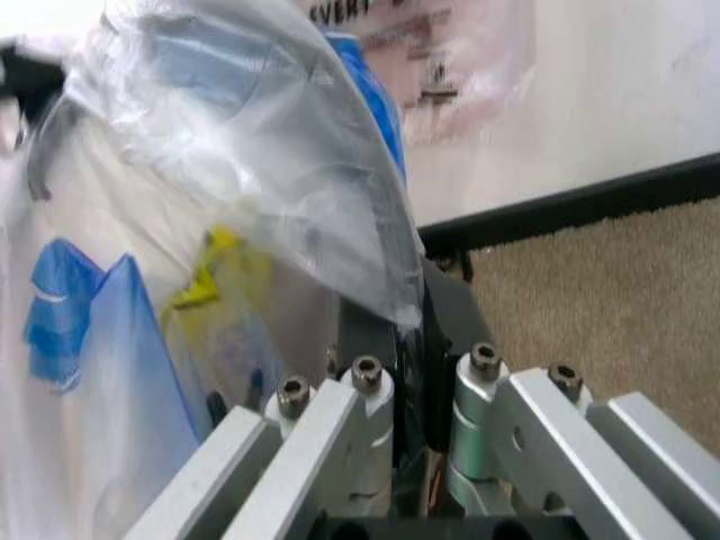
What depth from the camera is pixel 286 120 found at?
11.4 cm

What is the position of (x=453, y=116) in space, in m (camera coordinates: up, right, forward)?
(0.107, 0.089, 0.333)

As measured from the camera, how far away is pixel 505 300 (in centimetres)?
47.3

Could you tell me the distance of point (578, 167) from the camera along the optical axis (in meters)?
0.440

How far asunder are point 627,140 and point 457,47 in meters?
0.251

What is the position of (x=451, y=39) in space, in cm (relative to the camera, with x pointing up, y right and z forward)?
(14.7, 8.0, 30.6)

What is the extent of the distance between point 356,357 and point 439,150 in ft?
1.265

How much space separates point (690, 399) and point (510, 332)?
17.3 centimetres

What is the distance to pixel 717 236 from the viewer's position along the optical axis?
1.372 feet

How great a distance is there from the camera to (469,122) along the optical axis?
32.6 centimetres

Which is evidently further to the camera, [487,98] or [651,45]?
[651,45]

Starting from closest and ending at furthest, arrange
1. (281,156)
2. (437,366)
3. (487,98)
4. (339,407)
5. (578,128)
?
(339,407) → (437,366) → (281,156) → (487,98) → (578,128)

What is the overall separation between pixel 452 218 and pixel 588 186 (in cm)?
16.8

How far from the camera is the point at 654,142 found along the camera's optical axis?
1.358 feet

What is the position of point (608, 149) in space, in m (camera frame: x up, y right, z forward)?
(0.109, 0.295, 0.424)

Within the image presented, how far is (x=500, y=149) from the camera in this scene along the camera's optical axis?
1.427 ft

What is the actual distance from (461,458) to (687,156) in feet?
1.665

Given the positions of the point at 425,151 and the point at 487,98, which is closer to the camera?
the point at 487,98

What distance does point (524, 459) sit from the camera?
7.3 cm

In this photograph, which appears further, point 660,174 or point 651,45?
point 660,174

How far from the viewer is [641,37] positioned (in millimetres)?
351

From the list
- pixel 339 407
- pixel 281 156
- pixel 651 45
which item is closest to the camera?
pixel 339 407
